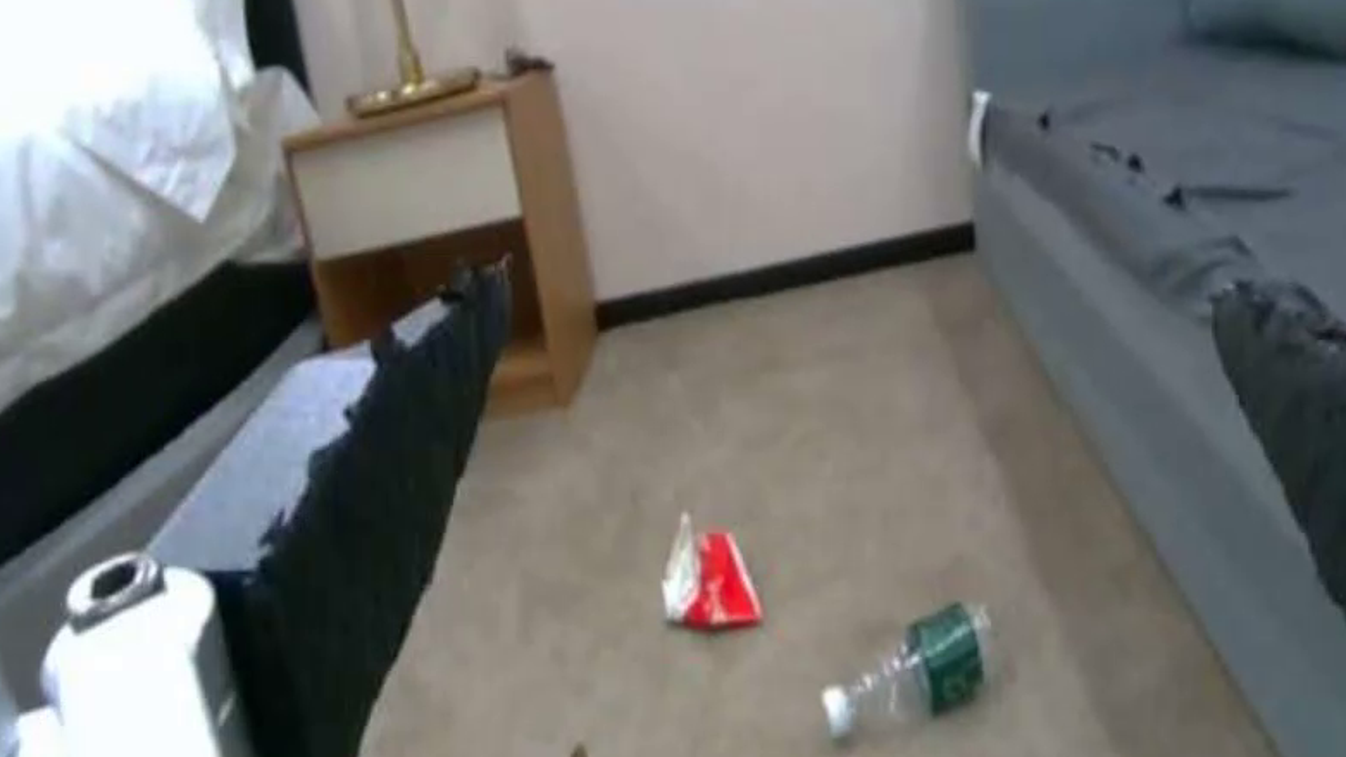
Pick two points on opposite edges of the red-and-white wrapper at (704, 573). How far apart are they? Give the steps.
Actual size ≈ 9.9 cm
Edge pixels: (666, 573), (747, 573)
Size in the image = 747 - 666 = 81 px
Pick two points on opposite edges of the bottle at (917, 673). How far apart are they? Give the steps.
Actual size ≈ 16.5 cm
Edge pixels: (827, 719), (990, 638)
Size in the image = sqrt((990 - 827)^2 + (719 - 638)^2) = 182 px
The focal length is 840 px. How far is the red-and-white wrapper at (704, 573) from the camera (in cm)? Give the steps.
Depth = focal length * actual size / size in the image = 840 * 9.9 / 81 = 102.7 cm
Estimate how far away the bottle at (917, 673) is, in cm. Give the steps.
Depth = focal length * actual size / size in the image = 840 * 16.5 / 182 = 76.2 cm
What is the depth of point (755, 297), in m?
1.80
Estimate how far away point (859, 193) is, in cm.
176.7
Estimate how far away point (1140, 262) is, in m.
0.77
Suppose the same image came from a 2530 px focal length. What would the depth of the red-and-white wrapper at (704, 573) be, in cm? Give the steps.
Depth = focal length * actual size / size in the image = 2530 * 9.9 / 81 = 309.2 cm
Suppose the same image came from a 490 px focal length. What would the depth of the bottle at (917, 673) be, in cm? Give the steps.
Depth = focal length * actual size / size in the image = 490 * 16.5 / 182 = 44.4 cm
